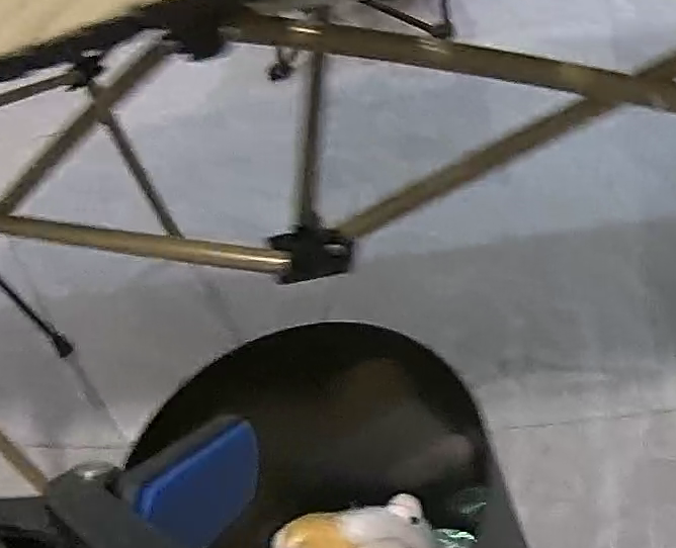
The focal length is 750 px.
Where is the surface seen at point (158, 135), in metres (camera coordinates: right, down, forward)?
(-0.334, -0.245, 1.333)

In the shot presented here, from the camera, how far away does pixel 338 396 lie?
1.543 feet

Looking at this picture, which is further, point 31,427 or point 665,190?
point 31,427

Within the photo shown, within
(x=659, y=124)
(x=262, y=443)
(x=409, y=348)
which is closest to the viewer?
(x=409, y=348)

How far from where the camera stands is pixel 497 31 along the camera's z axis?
1189 mm

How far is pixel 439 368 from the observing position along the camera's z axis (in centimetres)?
38.9

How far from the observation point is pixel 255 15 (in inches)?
12.59

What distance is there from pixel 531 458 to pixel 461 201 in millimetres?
373

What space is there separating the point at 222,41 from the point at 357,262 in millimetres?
569

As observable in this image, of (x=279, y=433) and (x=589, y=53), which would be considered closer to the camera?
(x=279, y=433)

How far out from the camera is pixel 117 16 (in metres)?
0.27

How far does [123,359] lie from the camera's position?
912mm

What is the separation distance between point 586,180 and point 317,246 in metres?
0.54

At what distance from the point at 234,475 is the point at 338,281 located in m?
0.75

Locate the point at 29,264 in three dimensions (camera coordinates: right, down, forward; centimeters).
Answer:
(-51.5, -1.2, 117.5)

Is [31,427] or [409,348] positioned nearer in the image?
[409,348]

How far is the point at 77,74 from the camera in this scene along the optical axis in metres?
0.82

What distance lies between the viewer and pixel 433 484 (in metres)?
0.52

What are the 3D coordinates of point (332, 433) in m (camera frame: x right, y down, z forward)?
(-0.006, 0.105, 0.495)

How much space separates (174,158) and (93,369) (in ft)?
1.48

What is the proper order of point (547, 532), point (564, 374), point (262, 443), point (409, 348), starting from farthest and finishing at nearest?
1. point (564, 374)
2. point (547, 532)
3. point (262, 443)
4. point (409, 348)

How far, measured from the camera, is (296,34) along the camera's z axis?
31.6cm

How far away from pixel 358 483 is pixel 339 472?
19mm
